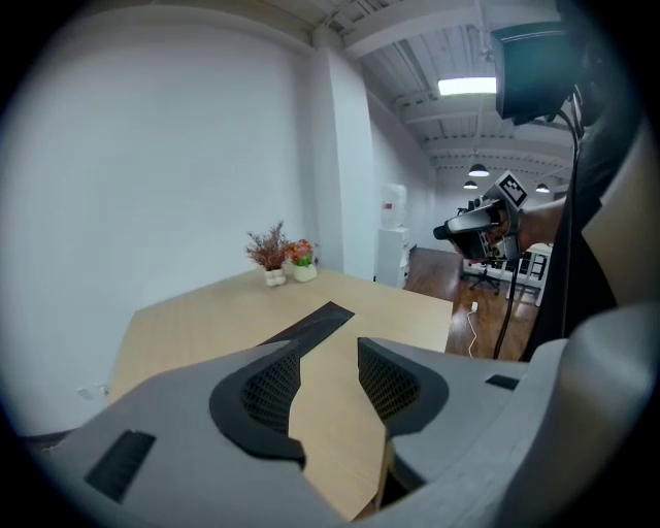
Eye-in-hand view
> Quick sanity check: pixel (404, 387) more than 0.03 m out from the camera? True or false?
True
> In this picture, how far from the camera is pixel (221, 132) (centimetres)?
Roughly 61.9 cm
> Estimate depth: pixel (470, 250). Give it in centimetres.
Roughly 24.0 cm
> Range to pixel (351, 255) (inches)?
Roughly 50.1 in
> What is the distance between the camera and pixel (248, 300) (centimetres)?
Roughly 60.6 cm
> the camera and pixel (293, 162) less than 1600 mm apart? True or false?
True
